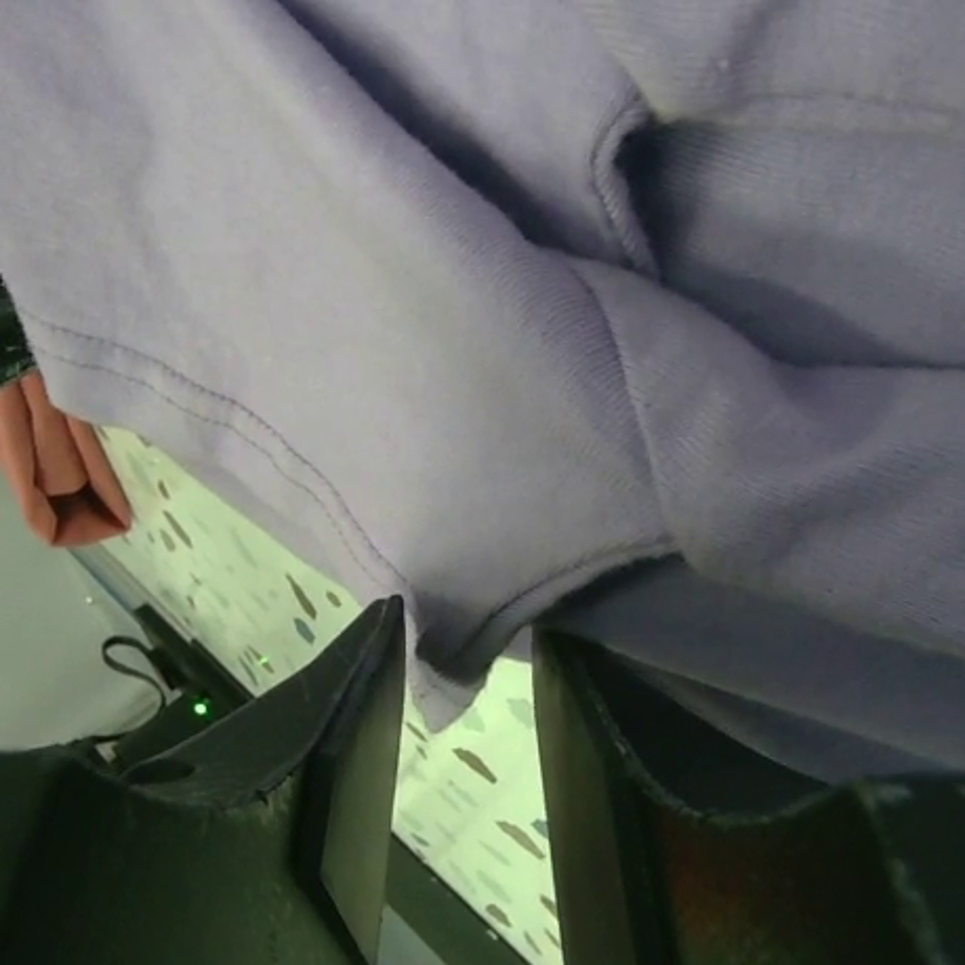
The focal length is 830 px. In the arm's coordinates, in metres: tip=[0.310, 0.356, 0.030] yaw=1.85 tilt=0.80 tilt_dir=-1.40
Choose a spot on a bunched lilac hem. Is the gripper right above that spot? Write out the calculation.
Bunched lilac hem: pixel (419, 253)
Where the gripper would land: (467, 617)
Error right in the image ~ 0.000 m
Error up in the image ~ 0.074 m
Image right, in the arm's axes = (cos(yaw), sin(yaw)) = (cos(1.85), sin(1.85)) = (-0.276, 0.961)
Image up, in the arm's axes = (-sin(yaw), cos(yaw)) = (-0.961, -0.276)
Move = error right * image right + error up * image up = 0.000 * (-0.276, 0.961) + 0.074 * (-0.961, -0.276) = (-0.071, -0.020) m
New position = tip + move = (0.310, 0.356) + (-0.071, -0.020) = (0.239, 0.336) m
Length of the move = sqrt((-0.071)**2 + (-0.020)**2) = 0.074 m
Lined up (within 0.02 m)? 0.074 >= 0.02, so no
